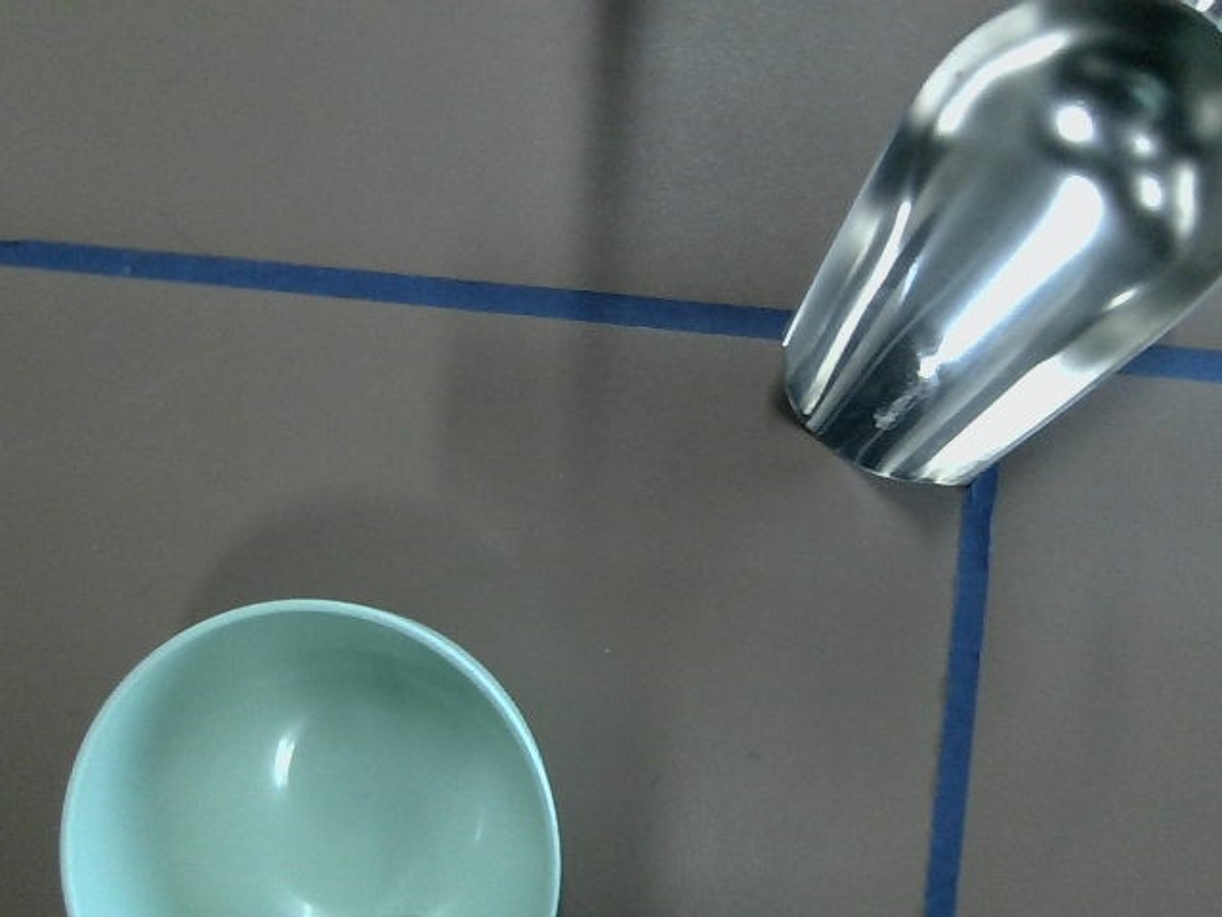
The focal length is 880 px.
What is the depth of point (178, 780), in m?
0.272
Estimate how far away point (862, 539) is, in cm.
28.5
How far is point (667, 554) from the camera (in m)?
0.289
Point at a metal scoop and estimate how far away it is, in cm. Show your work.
Position in the image: (1028, 237)
Edge pixels: (890, 145), (1179, 319)
Size in pixels = sqrt((1179 - 890)^2 + (319 - 145)^2) = 337 px
Physical size: about 9.6 cm
Distance from the camera = focal length * physical size / size in pixels = 880 * 9.6 / 337 = 25.1 cm
